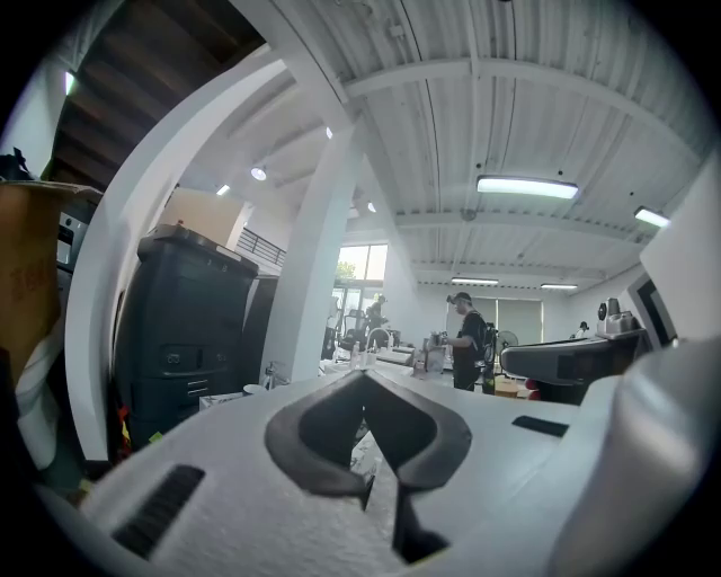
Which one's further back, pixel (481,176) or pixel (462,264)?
pixel (462,264)
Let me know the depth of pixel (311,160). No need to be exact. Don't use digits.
three hundred seventy-six centimetres
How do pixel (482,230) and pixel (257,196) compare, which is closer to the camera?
pixel (482,230)
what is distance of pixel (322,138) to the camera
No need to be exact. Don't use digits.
three hundred five centimetres
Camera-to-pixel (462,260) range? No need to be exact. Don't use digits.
three hundred sixty-eight centimetres
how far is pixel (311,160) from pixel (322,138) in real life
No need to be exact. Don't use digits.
eighty-four centimetres
